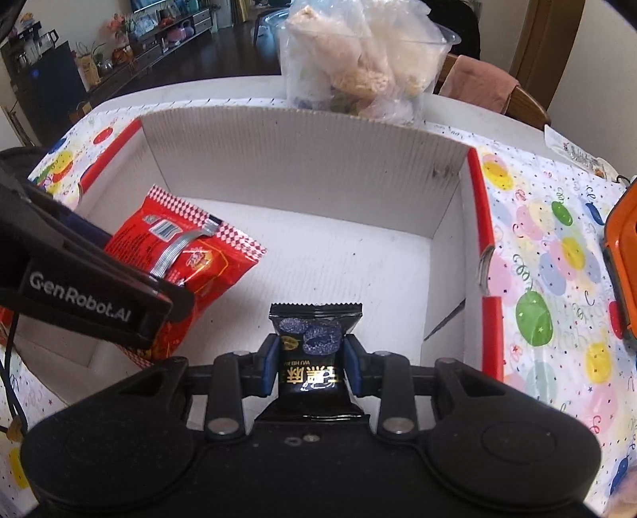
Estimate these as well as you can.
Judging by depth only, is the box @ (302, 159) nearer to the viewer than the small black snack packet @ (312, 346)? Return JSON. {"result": false}
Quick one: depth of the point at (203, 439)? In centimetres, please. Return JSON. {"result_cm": 5.2}
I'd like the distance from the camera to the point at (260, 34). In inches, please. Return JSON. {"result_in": 106.4}
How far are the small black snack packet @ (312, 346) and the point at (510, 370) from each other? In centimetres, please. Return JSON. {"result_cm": 18.1}
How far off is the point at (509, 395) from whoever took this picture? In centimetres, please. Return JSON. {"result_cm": 6.0}
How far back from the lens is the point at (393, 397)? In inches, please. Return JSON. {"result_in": 2.8}
